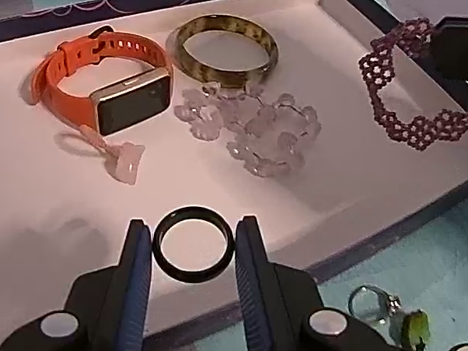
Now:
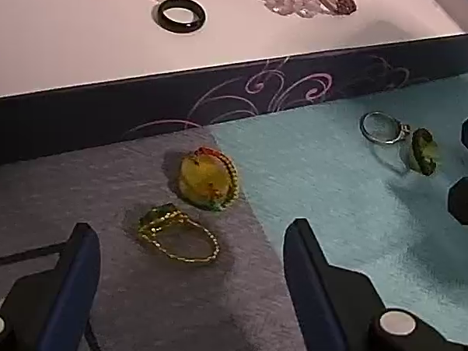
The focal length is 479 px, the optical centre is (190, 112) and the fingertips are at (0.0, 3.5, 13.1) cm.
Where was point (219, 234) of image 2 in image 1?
out of view
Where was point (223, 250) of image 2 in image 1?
out of view
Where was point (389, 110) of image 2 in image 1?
[377, 280]
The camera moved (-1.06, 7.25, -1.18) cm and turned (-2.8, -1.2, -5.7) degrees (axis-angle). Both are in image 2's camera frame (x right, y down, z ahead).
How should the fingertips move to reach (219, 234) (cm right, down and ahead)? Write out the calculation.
Same point in image 1: out of view, so can't triangulate
Depth: about 15.0 cm
Right of the camera = (x - centre x) * depth / focal length = (219 - 190) * 15.0 / 479 = 0.9 cm
Down from the camera = (y - centre y) * depth / focal length = (234 - 112) * 15.0 / 479 = 3.8 cm
Offset = (right, down, depth) - fingertips = (0.9, 3.8, 15.0) - (0.0, 3.5, 13.1) = (0.9, 0.3, 1.9) cm
Is that point where the fingertips would close? no
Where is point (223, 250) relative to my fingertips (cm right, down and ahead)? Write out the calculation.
Same point in image 1: out of view, so can't triangulate
Depth: about 14.6 cm
Right of the camera: about 1.0 cm
Down from the camera: about 4.4 cm
Offset = (right, down, depth) - fingertips = (1.0, 4.4, 14.6) - (0.0, 3.5, 13.1) = (1.0, 0.9, 1.5) cm
Is that point where the fingertips would close? maybe
